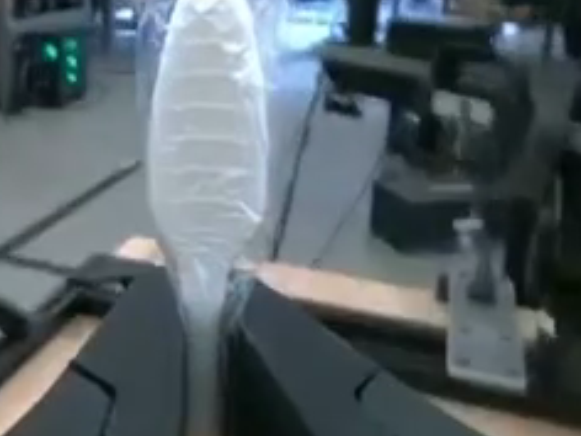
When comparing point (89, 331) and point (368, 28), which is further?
point (368, 28)

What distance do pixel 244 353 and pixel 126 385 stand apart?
0.018 m

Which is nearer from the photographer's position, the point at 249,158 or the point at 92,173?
the point at 249,158

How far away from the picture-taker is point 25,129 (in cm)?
439.1

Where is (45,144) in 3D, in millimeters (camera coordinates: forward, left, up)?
(4154, 1322, 395)

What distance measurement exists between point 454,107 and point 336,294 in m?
0.326

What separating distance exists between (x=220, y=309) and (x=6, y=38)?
15.851 feet

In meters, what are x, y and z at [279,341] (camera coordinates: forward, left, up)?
(0.085, 0.002, -0.013)

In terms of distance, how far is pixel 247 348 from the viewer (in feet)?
0.280

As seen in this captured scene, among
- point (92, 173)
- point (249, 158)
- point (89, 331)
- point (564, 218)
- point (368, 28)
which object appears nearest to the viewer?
point (249, 158)

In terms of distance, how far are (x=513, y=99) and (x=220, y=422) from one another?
29.8 cm

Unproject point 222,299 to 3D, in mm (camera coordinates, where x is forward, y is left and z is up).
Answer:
(95, 8, -9)

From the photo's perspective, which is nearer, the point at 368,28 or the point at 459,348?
the point at 459,348

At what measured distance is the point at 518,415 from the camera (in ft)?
1.896

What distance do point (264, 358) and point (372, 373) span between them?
0.010 metres

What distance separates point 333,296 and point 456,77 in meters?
0.325

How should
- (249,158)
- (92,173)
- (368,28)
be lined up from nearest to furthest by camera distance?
1. (249,158)
2. (368,28)
3. (92,173)

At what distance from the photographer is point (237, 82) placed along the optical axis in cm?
9.8

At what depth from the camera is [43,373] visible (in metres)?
0.542

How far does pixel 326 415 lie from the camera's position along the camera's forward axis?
70 millimetres

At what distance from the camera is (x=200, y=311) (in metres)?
0.093

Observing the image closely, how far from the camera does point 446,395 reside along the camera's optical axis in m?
0.587

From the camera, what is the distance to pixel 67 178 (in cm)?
364.2
